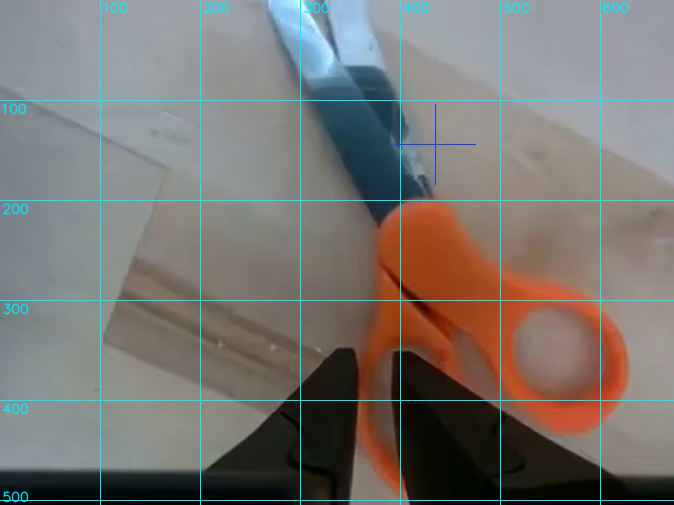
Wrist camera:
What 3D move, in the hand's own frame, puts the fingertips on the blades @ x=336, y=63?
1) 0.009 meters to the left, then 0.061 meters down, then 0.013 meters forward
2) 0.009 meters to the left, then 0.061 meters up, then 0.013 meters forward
2)
